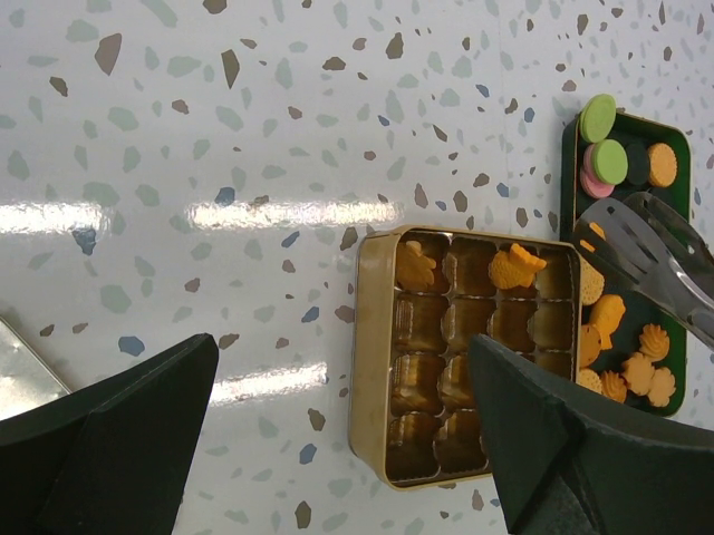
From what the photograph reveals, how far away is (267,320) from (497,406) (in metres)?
0.219

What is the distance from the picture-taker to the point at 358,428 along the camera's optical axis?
1.054 feet

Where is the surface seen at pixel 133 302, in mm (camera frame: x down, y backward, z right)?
(20, -275, -147)

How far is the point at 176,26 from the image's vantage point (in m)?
0.286

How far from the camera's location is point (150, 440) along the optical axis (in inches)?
3.95

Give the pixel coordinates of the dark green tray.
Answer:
[571, 167]

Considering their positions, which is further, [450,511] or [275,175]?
[450,511]

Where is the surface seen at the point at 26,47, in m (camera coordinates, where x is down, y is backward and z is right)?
(-0.131, -0.253, -0.198)

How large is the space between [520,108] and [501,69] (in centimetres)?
4.0

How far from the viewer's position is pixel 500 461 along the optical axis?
0.116 metres

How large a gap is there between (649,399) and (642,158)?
0.839 feet

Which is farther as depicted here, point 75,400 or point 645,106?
point 645,106

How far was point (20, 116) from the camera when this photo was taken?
251 mm

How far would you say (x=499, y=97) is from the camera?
39.7 centimetres

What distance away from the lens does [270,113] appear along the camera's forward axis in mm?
311

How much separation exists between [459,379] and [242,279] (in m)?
0.177

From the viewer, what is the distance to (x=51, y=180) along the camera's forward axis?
25.7cm
